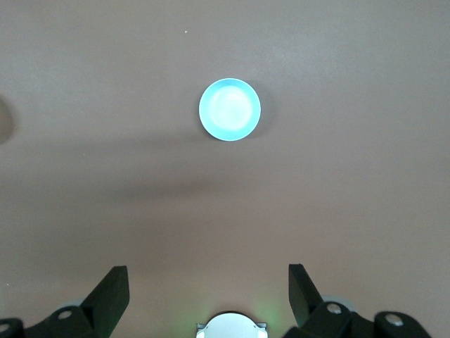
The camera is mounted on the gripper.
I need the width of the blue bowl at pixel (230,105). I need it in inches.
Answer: 4.9 inches, roughly.
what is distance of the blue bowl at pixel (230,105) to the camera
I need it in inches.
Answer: Looks like 22.2 inches.
